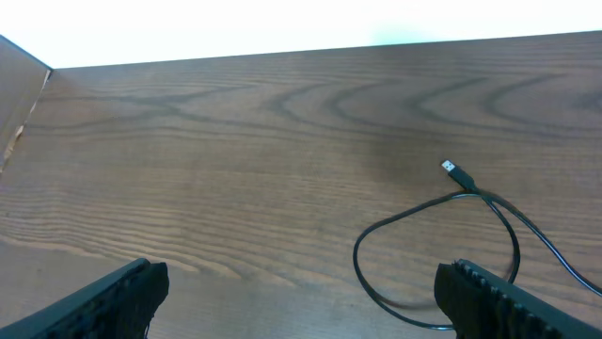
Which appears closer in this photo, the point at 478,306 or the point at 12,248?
the point at 478,306

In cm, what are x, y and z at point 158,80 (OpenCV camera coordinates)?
(-26.0, -16.0, 54.5)

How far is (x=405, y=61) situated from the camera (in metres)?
0.437

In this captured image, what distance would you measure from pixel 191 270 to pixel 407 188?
30.1cm

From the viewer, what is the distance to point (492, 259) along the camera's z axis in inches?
12.91

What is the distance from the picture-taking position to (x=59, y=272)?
455 mm

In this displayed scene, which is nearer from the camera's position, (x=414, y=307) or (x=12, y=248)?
(x=414, y=307)

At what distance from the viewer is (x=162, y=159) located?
482 millimetres

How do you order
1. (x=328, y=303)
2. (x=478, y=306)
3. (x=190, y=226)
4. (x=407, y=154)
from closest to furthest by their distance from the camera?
(x=478, y=306) < (x=328, y=303) < (x=407, y=154) < (x=190, y=226)

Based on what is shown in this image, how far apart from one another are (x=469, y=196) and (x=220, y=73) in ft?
1.368

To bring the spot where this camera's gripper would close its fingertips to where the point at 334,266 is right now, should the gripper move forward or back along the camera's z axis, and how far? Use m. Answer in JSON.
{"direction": "forward", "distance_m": 0.269}

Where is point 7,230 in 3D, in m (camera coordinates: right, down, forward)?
(-0.498, 0.102, 0.509)

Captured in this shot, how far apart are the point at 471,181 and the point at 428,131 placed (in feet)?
0.268

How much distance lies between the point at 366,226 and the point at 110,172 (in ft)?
1.373

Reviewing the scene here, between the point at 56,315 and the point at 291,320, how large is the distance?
13.03 inches

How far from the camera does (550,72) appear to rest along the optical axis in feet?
1.252

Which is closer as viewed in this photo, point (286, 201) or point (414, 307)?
point (414, 307)

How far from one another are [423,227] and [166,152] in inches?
15.50

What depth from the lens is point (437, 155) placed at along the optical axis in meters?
0.380

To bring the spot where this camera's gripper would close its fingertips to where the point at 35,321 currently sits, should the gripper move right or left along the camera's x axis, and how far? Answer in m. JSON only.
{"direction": "left", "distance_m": 0.052}

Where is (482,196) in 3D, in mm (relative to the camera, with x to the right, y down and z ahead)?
(207, 31, 351)

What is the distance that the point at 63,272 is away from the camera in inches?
17.86

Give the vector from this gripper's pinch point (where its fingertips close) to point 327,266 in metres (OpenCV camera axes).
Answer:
(0.030, 0.082, 0.271)

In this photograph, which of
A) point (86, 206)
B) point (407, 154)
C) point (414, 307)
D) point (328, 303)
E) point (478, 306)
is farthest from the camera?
point (86, 206)

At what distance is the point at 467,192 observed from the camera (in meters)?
0.357

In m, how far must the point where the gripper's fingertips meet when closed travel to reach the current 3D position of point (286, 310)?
0.297

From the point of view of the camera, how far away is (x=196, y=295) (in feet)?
1.290
